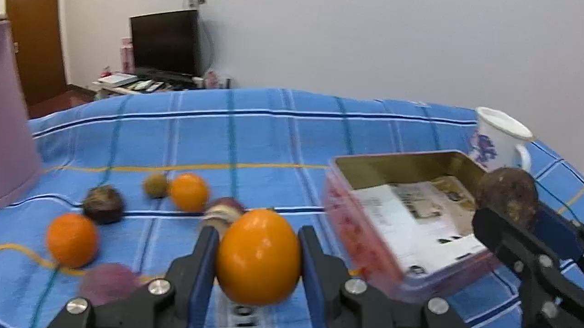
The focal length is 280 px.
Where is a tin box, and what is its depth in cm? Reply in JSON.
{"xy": [402, 162], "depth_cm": 28.8}
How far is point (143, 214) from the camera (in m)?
0.256
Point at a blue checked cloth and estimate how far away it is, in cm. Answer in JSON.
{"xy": [220, 135], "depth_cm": 35.4}
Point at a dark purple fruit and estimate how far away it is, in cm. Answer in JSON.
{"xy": [104, 203], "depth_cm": 23.3}
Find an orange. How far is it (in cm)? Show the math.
Location: (258, 256)
Endpoints: (216, 257), (300, 257)
Size in pixels = 300 - 216 = 84 px
Physical size ~ 3.2 cm
Depth = focal length * physical size / size in pixels = 280 * 3.2 / 84 = 10.7 cm
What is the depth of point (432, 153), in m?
0.288
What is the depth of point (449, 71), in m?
0.976
